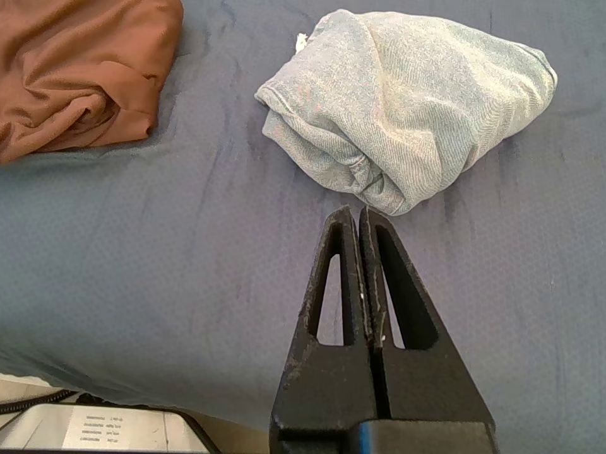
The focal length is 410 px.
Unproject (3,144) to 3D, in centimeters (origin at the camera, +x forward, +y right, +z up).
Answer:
(41.0, -29.6, 8.2)

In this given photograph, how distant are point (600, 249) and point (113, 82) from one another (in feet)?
1.62

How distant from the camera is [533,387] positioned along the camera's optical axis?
1.039 feet

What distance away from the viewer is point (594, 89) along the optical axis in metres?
0.42

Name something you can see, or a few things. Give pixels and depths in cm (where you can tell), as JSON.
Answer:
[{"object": "grey-blue garment", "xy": [412, 101], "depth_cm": 33.0}, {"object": "pale housing", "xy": [84, 428]}]

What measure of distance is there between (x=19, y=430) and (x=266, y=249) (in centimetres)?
62.7

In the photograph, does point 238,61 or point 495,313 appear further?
point 238,61

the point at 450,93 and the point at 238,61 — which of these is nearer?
the point at 450,93

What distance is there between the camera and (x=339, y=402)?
0.07 m

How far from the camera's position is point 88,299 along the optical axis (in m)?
0.37

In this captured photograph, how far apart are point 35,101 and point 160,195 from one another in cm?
16.9

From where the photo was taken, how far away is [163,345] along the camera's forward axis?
35.4 centimetres

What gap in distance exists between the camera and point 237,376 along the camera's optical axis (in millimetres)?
347

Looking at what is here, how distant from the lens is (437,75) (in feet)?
1.11

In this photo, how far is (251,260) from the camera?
0.36 m

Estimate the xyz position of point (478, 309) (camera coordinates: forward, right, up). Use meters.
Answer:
(0.333, 0.147, -0.070)
